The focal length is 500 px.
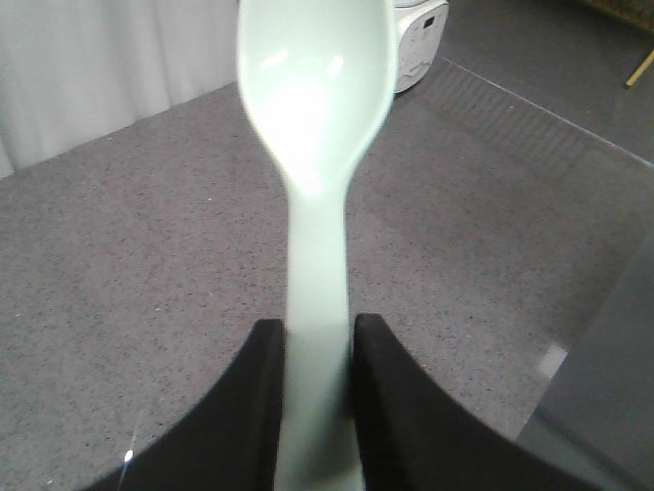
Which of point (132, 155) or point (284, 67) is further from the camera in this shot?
point (132, 155)

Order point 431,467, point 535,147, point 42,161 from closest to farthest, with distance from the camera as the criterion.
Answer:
point 431,467 → point 42,161 → point 535,147

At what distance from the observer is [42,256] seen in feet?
1.899

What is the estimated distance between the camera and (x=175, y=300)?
55.8cm

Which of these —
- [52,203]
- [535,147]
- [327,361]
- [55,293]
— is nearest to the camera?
[327,361]

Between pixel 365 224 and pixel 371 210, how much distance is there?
1.18 inches

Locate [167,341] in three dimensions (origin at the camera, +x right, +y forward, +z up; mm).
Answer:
(-153, 525, -120)

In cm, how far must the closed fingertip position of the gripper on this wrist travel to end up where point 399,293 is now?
49.2

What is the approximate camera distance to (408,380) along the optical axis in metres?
0.089

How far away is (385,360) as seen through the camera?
0.311 feet

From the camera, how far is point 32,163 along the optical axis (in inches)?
26.68

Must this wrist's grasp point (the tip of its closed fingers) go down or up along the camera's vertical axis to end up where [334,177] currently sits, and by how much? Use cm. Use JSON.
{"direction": "up", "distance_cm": 4.2}

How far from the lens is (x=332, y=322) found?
0.111 meters

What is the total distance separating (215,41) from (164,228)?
1.093 feet

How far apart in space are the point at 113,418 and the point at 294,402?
454mm

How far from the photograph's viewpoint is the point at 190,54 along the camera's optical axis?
780mm

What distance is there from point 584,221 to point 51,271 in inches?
27.20

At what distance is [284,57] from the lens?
14.6cm

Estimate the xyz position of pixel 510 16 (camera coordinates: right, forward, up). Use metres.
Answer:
(0.443, 1.165, 0.472)

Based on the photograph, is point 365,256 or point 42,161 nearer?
point 365,256

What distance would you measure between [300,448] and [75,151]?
69.6 centimetres

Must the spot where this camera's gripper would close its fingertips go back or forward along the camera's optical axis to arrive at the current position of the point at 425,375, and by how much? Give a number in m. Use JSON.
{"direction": "back", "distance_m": 0.032}

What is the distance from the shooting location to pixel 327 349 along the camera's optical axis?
10.8 cm

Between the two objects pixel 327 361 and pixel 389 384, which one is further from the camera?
pixel 327 361

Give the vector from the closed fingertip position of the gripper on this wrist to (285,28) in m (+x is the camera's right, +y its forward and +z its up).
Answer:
(-0.009, 0.025, 0.086)

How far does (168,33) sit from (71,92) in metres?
0.161

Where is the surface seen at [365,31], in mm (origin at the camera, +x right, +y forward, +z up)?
(14, 144, 55)
